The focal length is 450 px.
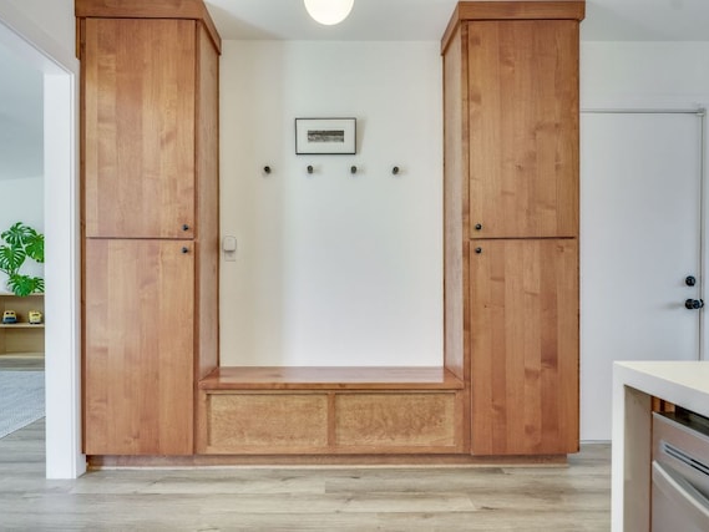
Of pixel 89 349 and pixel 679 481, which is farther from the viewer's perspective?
pixel 89 349

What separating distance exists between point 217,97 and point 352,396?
1900 mm

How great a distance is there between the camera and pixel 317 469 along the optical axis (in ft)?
7.77

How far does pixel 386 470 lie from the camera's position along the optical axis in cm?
236

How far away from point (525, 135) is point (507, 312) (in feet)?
2.99

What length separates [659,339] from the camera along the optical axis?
270 centimetres

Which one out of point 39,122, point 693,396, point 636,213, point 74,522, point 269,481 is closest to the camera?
point 693,396

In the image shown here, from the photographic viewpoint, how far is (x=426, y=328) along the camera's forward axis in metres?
2.74

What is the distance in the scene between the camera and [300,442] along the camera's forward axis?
2350mm

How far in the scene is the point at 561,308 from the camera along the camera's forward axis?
7.59 ft

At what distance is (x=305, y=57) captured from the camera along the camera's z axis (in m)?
2.73

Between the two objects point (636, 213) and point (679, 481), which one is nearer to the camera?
point (679, 481)

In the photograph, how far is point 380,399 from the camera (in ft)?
7.72

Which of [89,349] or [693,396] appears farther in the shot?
[89,349]

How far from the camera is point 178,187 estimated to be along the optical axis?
230 cm

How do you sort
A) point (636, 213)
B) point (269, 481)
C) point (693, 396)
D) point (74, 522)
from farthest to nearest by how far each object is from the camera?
point (636, 213), point (269, 481), point (74, 522), point (693, 396)

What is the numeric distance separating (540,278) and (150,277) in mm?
1984

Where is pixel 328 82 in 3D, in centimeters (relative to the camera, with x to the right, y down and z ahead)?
(-16, -111, 274)

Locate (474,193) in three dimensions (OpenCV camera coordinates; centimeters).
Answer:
(61, -37, 233)

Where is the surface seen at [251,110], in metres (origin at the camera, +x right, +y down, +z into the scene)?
(-0.62, -0.94, 2.74)

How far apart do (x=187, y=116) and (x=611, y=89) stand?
2.43 meters

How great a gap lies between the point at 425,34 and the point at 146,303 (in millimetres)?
2153

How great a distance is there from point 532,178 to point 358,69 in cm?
123
